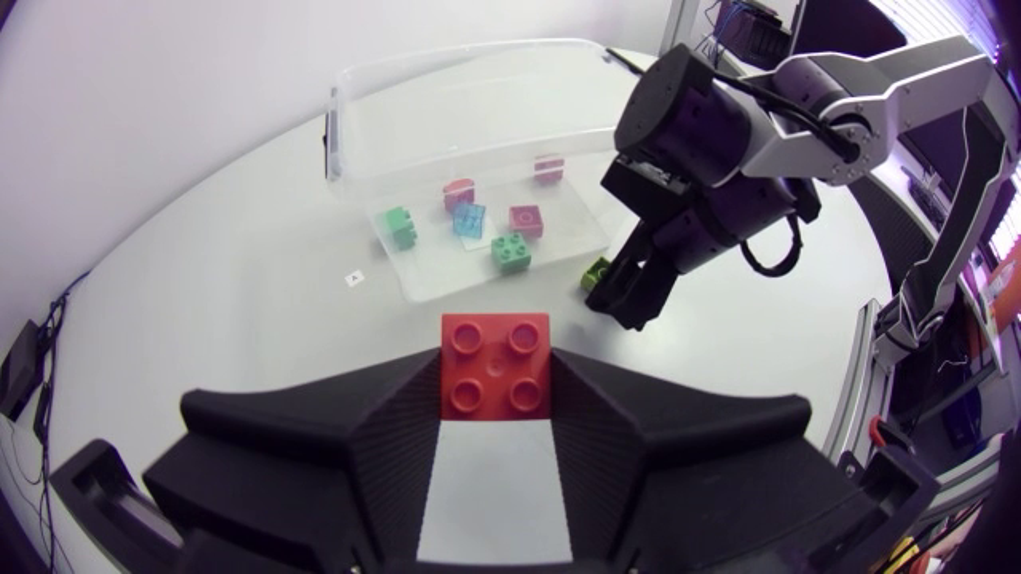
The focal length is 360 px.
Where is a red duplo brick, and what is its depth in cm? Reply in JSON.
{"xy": [495, 348], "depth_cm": 10.0}
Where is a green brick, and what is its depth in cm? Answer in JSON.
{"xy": [512, 257], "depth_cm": 33.7}
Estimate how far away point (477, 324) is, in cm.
10.1
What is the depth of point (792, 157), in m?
0.145
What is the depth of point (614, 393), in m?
0.060
